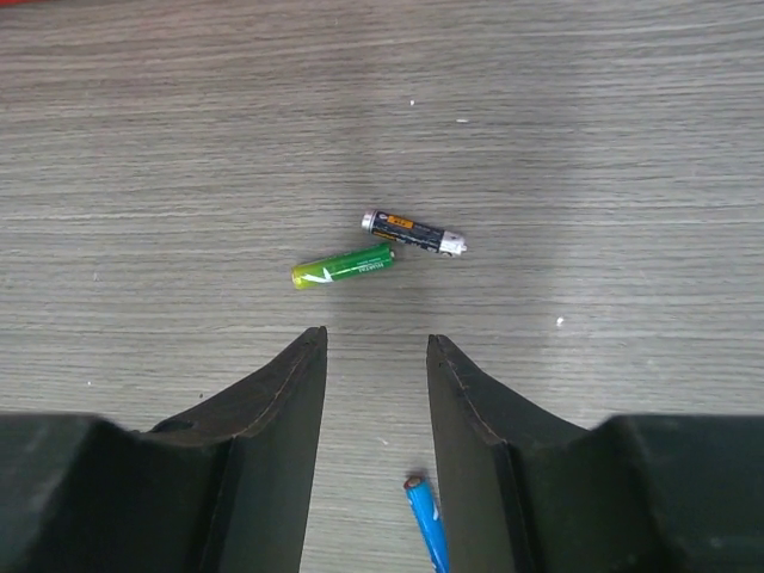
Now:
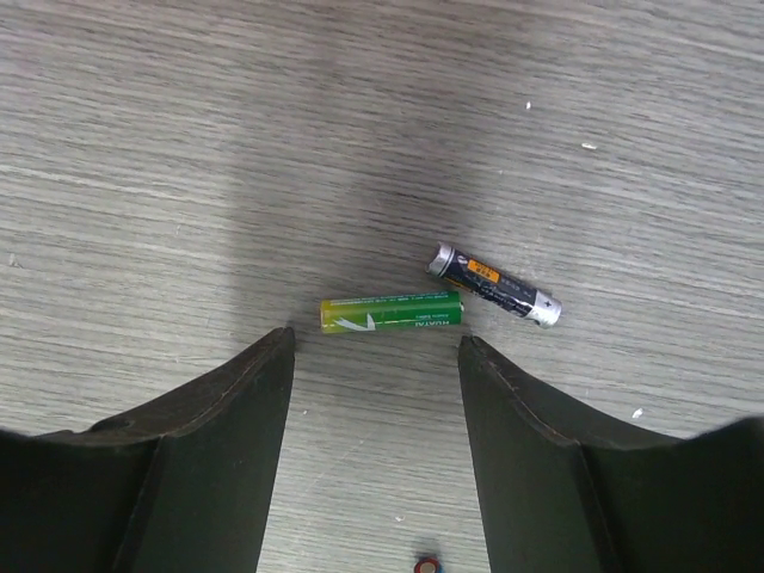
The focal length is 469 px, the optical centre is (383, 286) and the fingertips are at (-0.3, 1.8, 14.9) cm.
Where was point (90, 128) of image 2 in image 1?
[135, 180]
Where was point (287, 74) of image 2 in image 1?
[250, 119]
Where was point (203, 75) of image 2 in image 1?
[198, 131]
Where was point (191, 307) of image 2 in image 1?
[209, 289]
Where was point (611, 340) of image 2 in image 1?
[520, 263]
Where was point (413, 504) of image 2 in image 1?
[394, 427]
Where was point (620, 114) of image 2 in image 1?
[479, 93]
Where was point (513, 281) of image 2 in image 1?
[425, 225]
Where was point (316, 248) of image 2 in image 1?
[286, 232]
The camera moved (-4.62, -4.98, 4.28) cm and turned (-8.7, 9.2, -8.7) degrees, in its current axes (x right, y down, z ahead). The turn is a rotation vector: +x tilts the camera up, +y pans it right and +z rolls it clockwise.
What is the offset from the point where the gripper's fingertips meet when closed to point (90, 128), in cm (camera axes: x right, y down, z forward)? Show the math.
In image 1: (135, 180)
Lens distortion: small
Without the rotation = (135, 180) rotated by (8.7, -9.2, 8.7) degrees = (39, 36)
Disparity in y = 36 - 128 = -92 px
Pixels from centre = 36 - 286 = -250 px
Depth = (focal length * move down - pixels from centre * move ahead) / disparity = (469 * (-4.98) - (-250) * 4.28) / (-92) = (-2335.62 - (-1070)) / (-92) = -1265.62 / (-92) = 13.8 cm
Right of the camera ≈ -8.8 cm
Down from the camera ≈ -4.7 cm
From the fingertips = (right, down, depth) - fingertips = (-8.8, -4.7, 13.8) - (-0.3, 1.8, 14.9) = (-8.5, -6.5, -1.1) cm
Is that point where the fingertips would close? no
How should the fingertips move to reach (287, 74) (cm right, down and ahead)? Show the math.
In image 1: (250, 119)
Lens distortion: small
Without the rotation = (250, 119) rotated by (8.7, -9.2, 8.7) degrees = (187, -7)
Disparity in x = 187 - 287 = -100 px
Pixels from centre = 187 - 383 = -196 px
Depth = (focal length * move right - pixels from centre * move ahead) / disparity = (469 * (-4.62) - (-196) * 4.28) / (-100) = (-2166.78 - (-838.88)) / (-100) = -1327.9 / (-100) = 13.3 cm
Right of the camera = (x - centre x) * depth / focal length = (287 - 383) * 13.3 / 469 = -2.7 cm
Down from the camera = (y - centre y) * depth / focal length = (74 - 286) * 13.3 / 469 = -6.0 cm
From the fingertips = (right, down, depth) - fingertips = (-2.7, -6.0, 13.3) - (-0.3, 1.8, 14.9) = (-2.4, -7.8, -1.6) cm
Is that point where the fingertips would close? no
